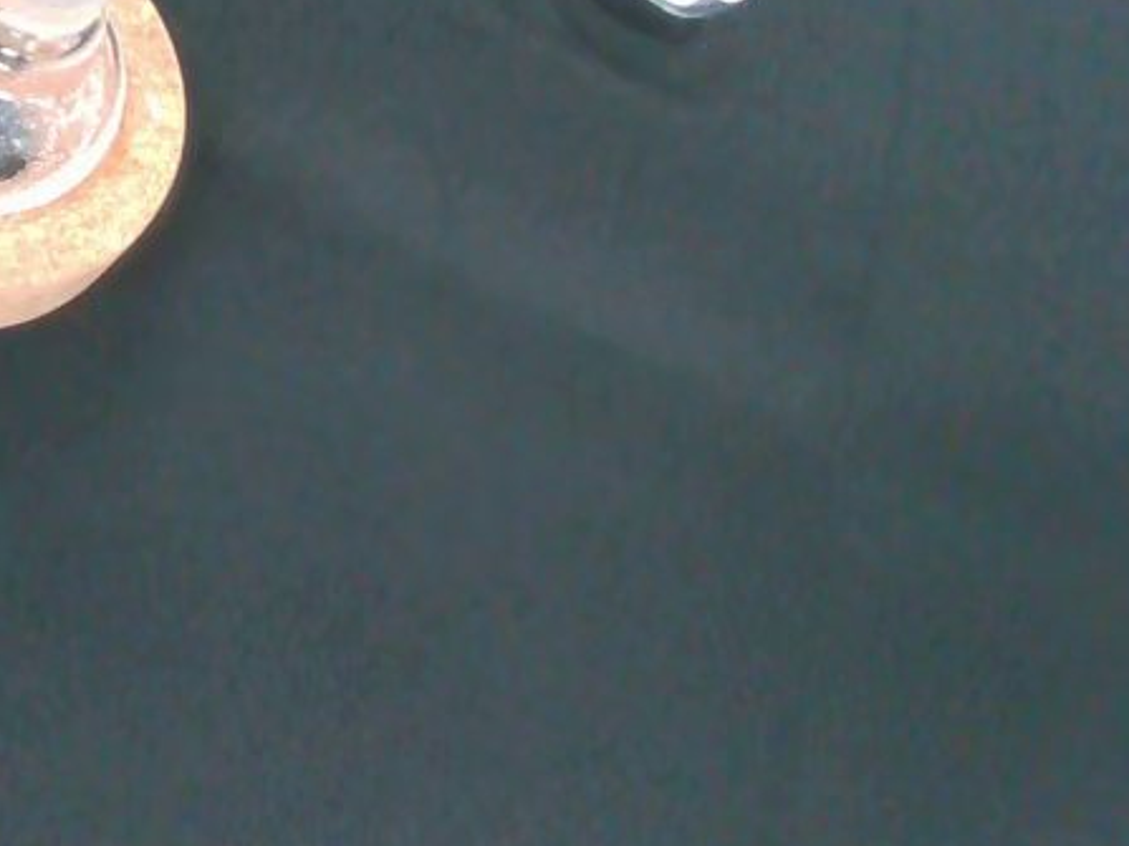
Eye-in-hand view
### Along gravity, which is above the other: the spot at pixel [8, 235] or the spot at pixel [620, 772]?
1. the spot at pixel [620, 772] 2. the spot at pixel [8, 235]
2. the spot at pixel [8, 235]

